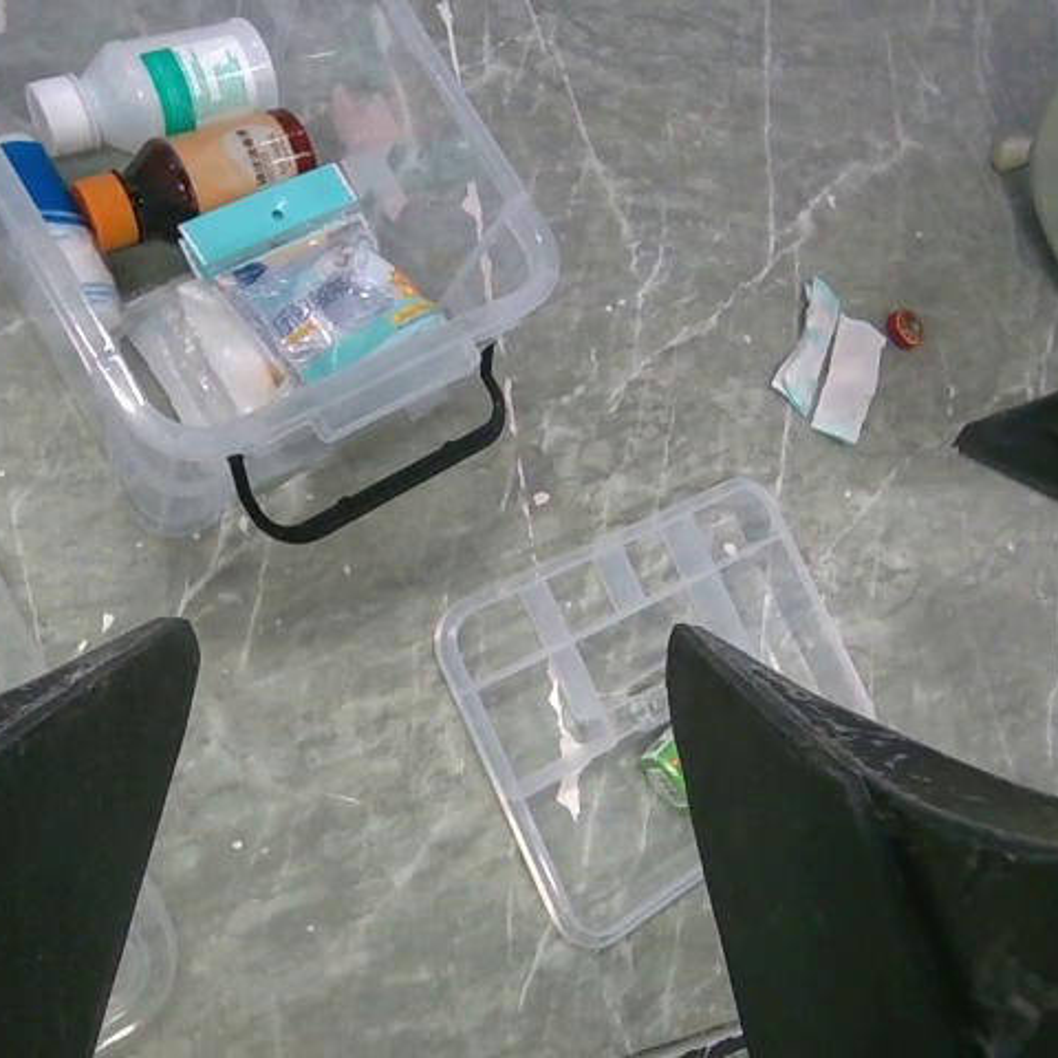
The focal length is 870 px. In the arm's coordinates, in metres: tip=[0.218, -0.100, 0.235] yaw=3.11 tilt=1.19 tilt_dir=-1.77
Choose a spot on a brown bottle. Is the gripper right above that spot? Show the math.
Brown bottle: at (179, 177)
Where the gripper would land: (258, 723)
Gap right in the picture ≈ -0.055 m
Gap up in the picture ≈ 0.212 m
Picture right, in the arm's axes = (cos(yaw), sin(yaw)) = (cos(3.11), sin(3.11)) = (-1.000, 0.032)
Picture up, in the arm's axes = (-sin(yaw), cos(yaw)) = (-0.032, -1.000)
Move = gap right × picture right + gap up × picture up = -0.055 × (-1.000, 0.032) + 0.212 × (-0.032, -1.000) = (0.048, -0.214) m
New position = tip + move = (0.218, -0.100) + (0.048, -0.214) = (0.266, -0.314) m
Length of the move = √(0.048² + (-0.214)²) = 0.219 m
Lined up (within 0.02 m)? 0.219 ≥ 0.02, so no
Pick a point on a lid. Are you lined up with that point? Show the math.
Lid: at (549, 655)
Where the gripper would land: (258, 723)
Gap right in the picture ≈ 0.133 m
Gap up in the picture ≈ 0.036 m
Picture right, in the arm's axes = (cos(yaw), sin(yaw)) = (cos(3.11), sin(3.11)) = (-1.000, 0.032)
Picture up, in the arm's axes = (-sin(yaw), cos(yaw)) = (-0.032, -1.000)
Move = gap right × picture right + gap up × picture up = 0.133 × (-1.000, 0.032) + 0.036 × (-0.032, -1.000) = (-0.134, -0.032) m
New position = tip + move = (0.218, -0.100) + (-0.134, -0.032) = (0.084, -0.132) m
Length of the move = √((-0.134)² + (-0.032)²) = 0.138 m
Lined up (within 0.02 m)? 0.138 ≥ 0.02, so no
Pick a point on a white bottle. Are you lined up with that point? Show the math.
White bottle: at (144, 89)
Where the gripper would land: (258, 723)
Gap right in the picture ≈ -0.073 m
Gap up in the picture ≈ 0.251 m
Picture right, in the arm's axes = (cos(yaw), sin(yaw)) = (cos(3.11), sin(3.11)) = (-1.000, 0.032)
Picture up, in the arm's axes = (-sin(yaw), cos(yaw)) = (-0.032, -1.000)
Move = gap right × picture right + gap up × picture up = -0.073 × (-1.000, 0.032) + 0.251 × (-0.032, -1.000) = (0.065, -0.253) m
New position = tip + move = (0.218, -0.100) + (0.065, -0.253) = (0.283, -0.353) m
Length of the move = √(0.065² + (-0.253)²) = 0.261 m
Lined up (within 0.02 m)? 0.261 ≥ 0.02, so no
